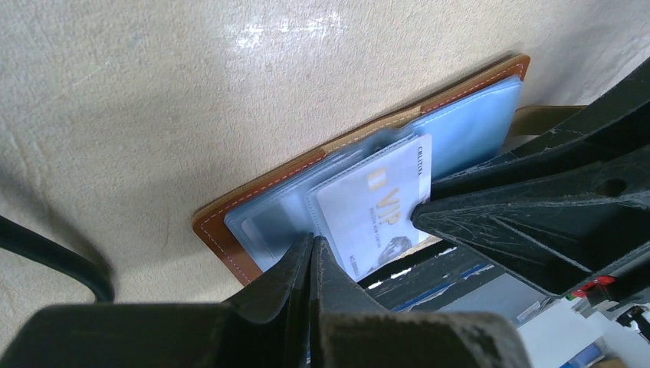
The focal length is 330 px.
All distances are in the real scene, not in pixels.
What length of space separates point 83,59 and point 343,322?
86mm

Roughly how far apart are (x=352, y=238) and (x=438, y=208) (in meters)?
0.04

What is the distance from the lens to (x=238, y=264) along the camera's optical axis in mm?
143

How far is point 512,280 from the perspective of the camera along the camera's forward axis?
0.42 m

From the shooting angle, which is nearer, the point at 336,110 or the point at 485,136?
the point at 336,110

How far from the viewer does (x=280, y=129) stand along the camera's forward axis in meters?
0.12

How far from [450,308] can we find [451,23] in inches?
12.59

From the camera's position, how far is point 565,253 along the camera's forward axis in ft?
0.48

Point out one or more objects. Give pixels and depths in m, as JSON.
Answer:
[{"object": "white VIP card", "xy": [375, 203], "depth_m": 0.151}]

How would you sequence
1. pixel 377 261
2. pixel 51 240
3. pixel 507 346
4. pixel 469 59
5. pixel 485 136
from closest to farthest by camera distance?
pixel 507 346 < pixel 51 240 < pixel 469 59 < pixel 485 136 < pixel 377 261

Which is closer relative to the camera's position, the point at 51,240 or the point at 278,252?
the point at 51,240

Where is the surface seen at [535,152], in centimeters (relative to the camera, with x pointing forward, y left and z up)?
(15.4, -9.7, 1.6)

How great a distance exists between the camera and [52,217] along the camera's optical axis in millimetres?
97

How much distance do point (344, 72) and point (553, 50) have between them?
0.391ft

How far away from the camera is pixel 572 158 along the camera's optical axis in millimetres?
145

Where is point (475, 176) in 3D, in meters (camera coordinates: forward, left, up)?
(0.163, -0.072, 0.005)

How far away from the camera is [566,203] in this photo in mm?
131

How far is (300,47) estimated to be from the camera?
0.10 m
